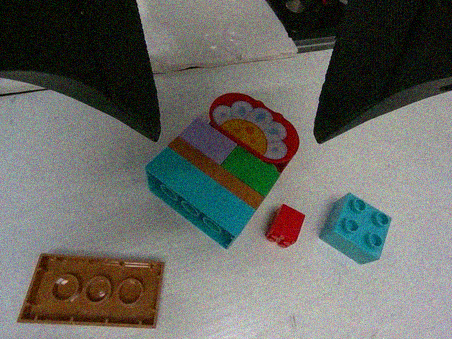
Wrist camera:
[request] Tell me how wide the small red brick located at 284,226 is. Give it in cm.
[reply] 1.8 cm.
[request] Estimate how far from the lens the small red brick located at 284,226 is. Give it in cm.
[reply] 16.8 cm.
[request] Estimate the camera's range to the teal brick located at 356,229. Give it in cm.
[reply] 16.7 cm.
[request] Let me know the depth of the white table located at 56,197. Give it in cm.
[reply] 16.9 cm.
